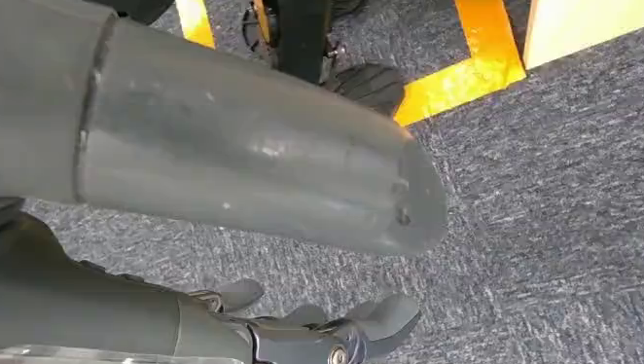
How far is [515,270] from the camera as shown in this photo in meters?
0.670

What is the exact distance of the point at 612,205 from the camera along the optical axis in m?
0.634

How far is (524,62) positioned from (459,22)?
130mm

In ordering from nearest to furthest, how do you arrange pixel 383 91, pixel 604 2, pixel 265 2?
pixel 265 2 → pixel 604 2 → pixel 383 91

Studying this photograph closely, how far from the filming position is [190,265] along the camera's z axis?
0.893 metres

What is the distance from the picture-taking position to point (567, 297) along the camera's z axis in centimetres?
64.1

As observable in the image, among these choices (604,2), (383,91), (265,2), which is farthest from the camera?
(383,91)

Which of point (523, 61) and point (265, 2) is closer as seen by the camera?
point (265, 2)

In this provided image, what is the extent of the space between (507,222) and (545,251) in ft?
0.229

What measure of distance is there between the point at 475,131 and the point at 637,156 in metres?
0.229

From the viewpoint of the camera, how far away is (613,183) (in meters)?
0.637

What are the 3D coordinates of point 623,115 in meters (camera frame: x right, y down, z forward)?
(0.449, -0.099, 0.643)

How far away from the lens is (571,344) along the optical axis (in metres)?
0.633

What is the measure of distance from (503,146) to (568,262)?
204 mm

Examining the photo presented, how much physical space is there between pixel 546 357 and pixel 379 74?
535 mm

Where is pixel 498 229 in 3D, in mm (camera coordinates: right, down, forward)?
(284, 76, 684)

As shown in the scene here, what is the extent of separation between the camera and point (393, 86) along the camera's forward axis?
2.470 ft

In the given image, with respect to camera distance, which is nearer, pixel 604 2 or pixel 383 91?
pixel 604 2

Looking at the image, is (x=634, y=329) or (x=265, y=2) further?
(x=634, y=329)

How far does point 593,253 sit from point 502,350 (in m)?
0.203

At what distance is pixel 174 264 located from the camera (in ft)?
2.971

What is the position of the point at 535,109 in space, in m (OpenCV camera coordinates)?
(0.340, -0.115, 0.686)

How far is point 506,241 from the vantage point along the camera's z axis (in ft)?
2.225
